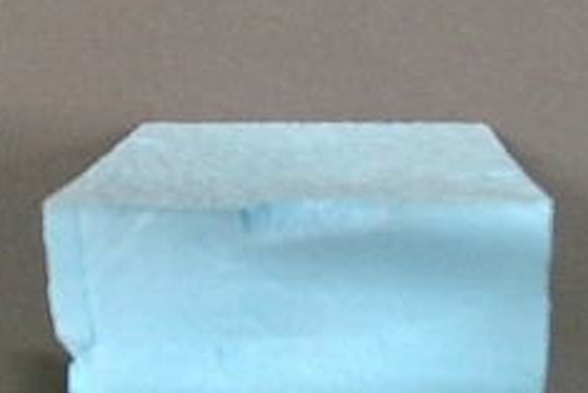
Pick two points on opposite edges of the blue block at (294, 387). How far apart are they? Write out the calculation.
Real size ~ 5.9 cm
Edges: (68, 387), (544, 387)
Size in pixels = 544 - 68 = 476 px
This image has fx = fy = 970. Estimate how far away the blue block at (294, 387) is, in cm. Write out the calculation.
Depth = focal length * real size / size in pixels = 970 * 5.9 / 476 = 12.0 cm
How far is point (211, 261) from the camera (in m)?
0.117
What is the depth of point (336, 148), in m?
0.147
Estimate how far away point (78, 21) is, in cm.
16.7
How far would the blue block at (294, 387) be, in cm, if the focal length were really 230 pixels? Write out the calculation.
Depth = focal length * real size / size in pixels = 230 * 5.9 / 476 = 2.9 cm
